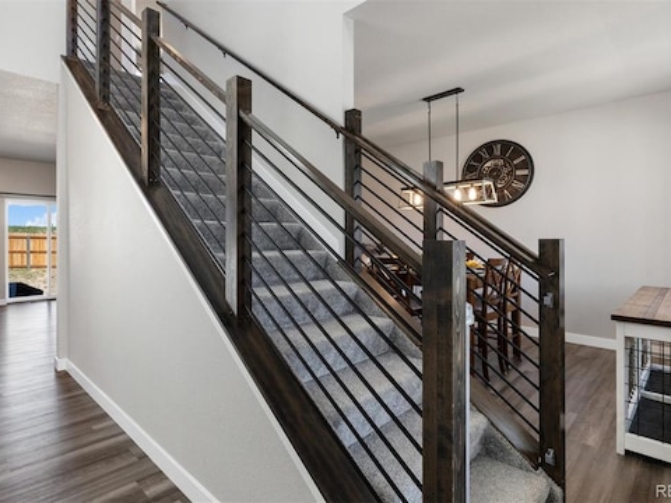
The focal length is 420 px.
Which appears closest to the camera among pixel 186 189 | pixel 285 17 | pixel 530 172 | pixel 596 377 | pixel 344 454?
pixel 344 454

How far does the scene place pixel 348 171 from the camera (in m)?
2.76

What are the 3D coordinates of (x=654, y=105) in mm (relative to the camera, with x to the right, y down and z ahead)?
(3203, -1476, 4560)

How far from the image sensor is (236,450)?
1.58 m

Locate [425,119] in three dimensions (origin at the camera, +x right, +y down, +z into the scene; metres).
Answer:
(1.11, -1.65, 5.39)

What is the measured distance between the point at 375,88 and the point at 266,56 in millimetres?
1408

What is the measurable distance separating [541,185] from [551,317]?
4016mm

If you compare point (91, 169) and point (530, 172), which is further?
point (530, 172)

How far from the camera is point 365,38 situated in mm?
3202

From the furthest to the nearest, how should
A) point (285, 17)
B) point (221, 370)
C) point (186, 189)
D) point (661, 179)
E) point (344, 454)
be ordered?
point (661, 179)
point (285, 17)
point (186, 189)
point (221, 370)
point (344, 454)

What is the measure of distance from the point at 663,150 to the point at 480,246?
209cm

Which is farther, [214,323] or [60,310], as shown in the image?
[60,310]

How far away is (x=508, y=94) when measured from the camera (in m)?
4.44

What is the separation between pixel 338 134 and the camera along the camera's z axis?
2786 mm

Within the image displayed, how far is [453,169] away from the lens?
19.6ft

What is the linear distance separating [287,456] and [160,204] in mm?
1341

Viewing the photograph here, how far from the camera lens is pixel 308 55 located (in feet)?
9.71

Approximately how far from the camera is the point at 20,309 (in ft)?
20.9

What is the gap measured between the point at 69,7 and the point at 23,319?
4293 mm

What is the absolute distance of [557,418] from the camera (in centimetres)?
177

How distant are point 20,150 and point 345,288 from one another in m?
6.54

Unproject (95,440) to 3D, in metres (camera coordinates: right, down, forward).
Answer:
(-1.35, 1.06, 2.25)

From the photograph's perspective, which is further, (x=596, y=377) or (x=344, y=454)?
(x=596, y=377)
